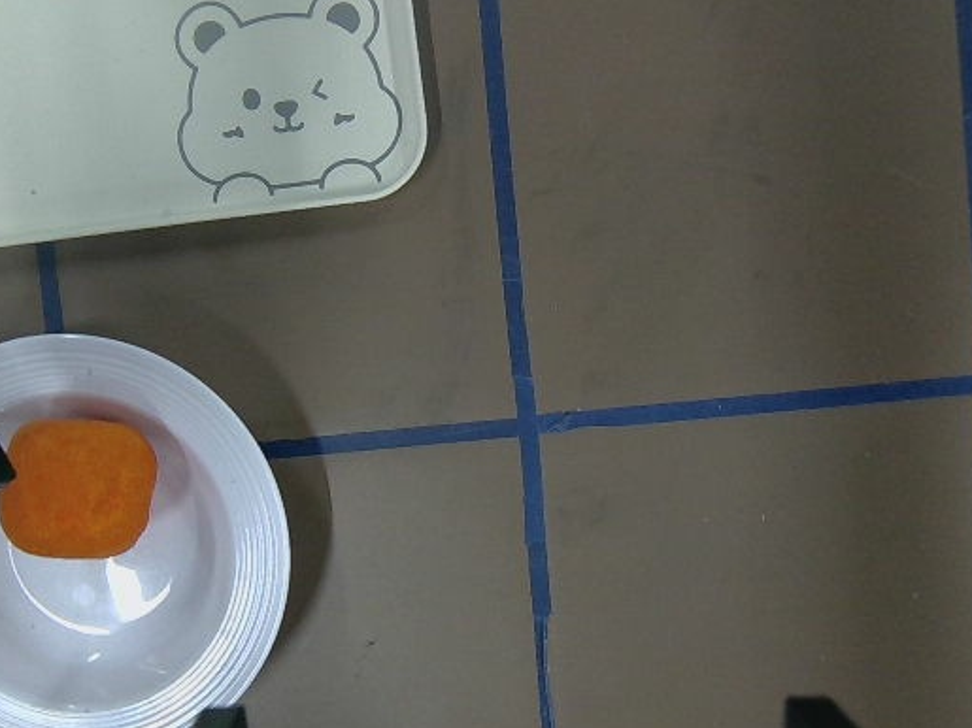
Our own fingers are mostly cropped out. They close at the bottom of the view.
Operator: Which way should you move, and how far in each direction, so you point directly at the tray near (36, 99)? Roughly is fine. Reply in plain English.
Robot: You'd go 23 centimeters to the left and 18 centimeters up.
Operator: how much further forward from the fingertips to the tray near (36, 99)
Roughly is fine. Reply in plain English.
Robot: Approximately 32 centimeters.
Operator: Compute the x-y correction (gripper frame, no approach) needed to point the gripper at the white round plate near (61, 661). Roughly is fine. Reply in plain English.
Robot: The sideways and vertical offset from the gripper's axis to the white round plate near (61, 661) is 22 centimeters to the left and 11 centimeters down.
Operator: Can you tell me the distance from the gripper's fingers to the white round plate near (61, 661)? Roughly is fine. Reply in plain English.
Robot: 39 centimeters.
